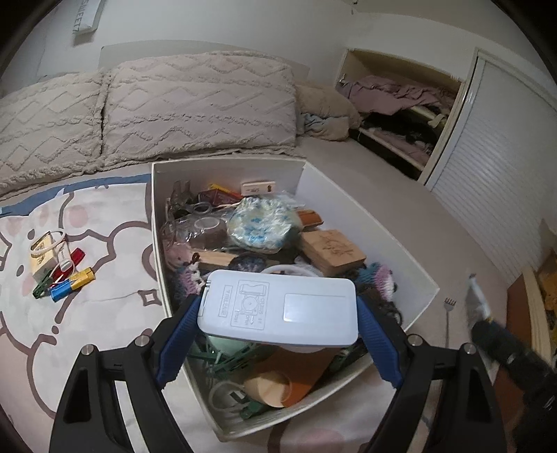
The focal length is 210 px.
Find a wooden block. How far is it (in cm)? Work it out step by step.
Pixel: (334, 251)
Edge pixels: (311, 231), (349, 269)
Apparent span = sqrt((349 - 311)**2 + (269 - 231)**2) = 54 px
Real span ~ 6.6 cm
Distance = focal length * real span / apparent span = 210 * 6.6 / 54 = 25.7 cm
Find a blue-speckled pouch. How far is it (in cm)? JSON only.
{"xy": [261, 227], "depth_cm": 23.0}
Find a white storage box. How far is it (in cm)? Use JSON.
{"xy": [366, 223], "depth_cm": 27.9}
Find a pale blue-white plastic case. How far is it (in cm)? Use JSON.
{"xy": [279, 310], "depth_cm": 9.9}
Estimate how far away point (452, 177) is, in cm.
69.2
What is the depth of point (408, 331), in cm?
27.8
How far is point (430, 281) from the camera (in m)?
0.203
